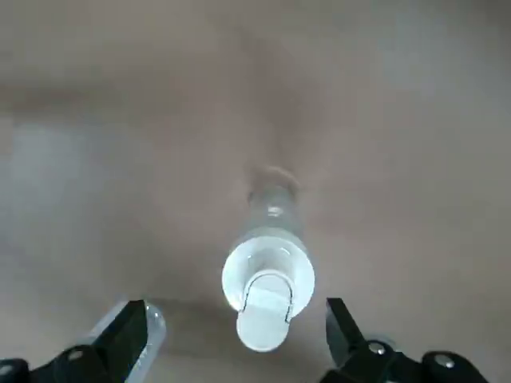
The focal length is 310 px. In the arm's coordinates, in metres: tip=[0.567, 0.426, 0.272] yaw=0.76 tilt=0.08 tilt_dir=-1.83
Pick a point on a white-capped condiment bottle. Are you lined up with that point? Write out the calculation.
White-capped condiment bottle: pixel (268, 275)
Spot straight below the gripper: (243, 286)
Error right in the image ≈ 0.013 m
Error up in the image ≈ 0.007 m
Image right, in the arm's axes = (cos(yaw), sin(yaw)) = (cos(0.76), sin(0.76)) = (0.725, 0.689)
Image up, in the arm's axes = (-sin(yaw), cos(yaw)) = (-0.689, 0.725)
Move = error right × image right + error up × image up = 0.013 × (0.725, 0.689) + 0.007 × (-0.689, 0.725) = (0.005, 0.014) m
Goal = tip + move = (0.567, 0.426) + (0.005, 0.014) = (0.572, 0.440) m
Distance to move = √(0.005² + 0.014²) = 0.015 m
Lined up (within 0.02 m)? 0.015 < 0.02, so yes
